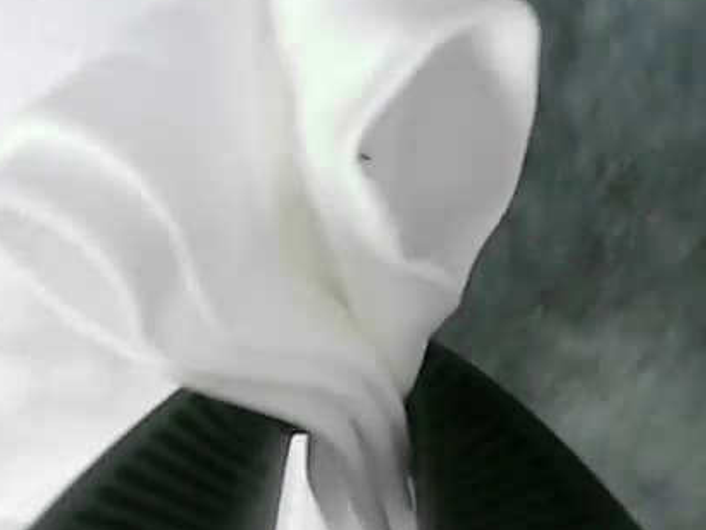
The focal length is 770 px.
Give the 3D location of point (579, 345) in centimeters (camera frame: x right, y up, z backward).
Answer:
(3.6, -1.3, -12.2)

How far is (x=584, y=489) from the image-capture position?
0.09 meters

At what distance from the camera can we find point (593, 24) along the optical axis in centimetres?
9.9

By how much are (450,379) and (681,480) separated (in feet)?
0.16

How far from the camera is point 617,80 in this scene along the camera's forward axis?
0.334ft

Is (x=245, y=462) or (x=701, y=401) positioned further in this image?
(x=701, y=401)

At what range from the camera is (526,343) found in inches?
4.82

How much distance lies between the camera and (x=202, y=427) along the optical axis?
4.12 inches

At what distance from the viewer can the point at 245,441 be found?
4.11 inches

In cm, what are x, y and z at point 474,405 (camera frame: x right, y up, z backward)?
(1.7, -2.0, -10.9)

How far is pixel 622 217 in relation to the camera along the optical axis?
4.38 inches

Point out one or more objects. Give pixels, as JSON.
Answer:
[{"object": "white shirt", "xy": [185, 157]}]

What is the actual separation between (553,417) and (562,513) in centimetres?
4.2

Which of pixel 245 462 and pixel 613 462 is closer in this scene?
pixel 245 462

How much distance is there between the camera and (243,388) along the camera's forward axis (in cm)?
11.5

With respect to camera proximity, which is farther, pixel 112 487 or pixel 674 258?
pixel 674 258

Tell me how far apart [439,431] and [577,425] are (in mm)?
35

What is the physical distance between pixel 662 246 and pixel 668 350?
1.8 cm
